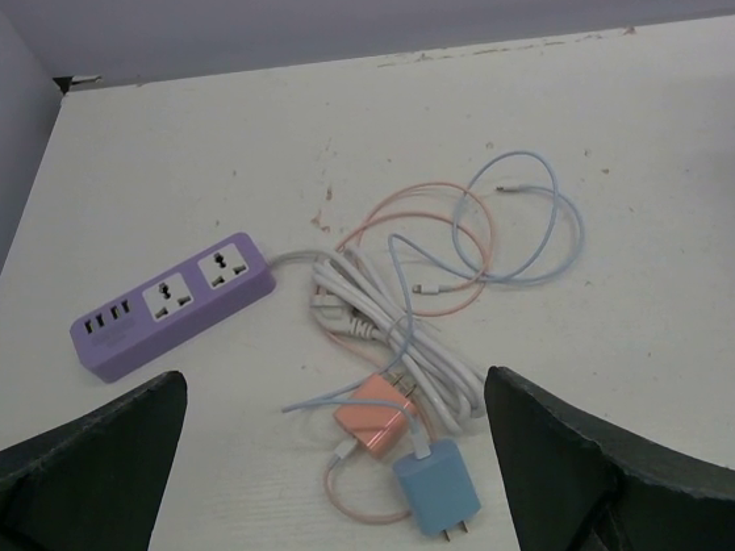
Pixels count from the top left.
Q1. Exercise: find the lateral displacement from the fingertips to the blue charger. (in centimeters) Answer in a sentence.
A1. It comes to 5.2 cm to the right.

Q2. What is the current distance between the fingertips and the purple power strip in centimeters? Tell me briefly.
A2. About 29.6 cm from the purple power strip.

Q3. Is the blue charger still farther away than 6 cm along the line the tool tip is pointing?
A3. no

